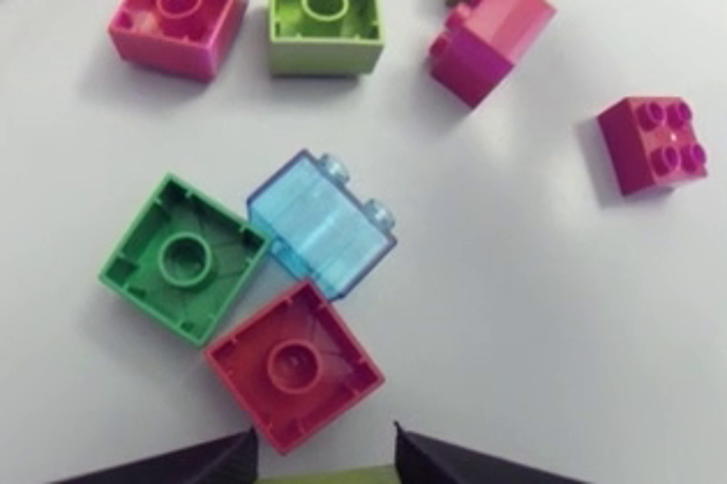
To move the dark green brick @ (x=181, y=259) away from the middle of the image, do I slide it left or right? left
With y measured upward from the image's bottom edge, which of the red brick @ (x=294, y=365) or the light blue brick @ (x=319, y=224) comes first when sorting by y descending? the light blue brick
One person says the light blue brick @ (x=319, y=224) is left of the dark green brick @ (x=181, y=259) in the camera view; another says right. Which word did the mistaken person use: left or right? left
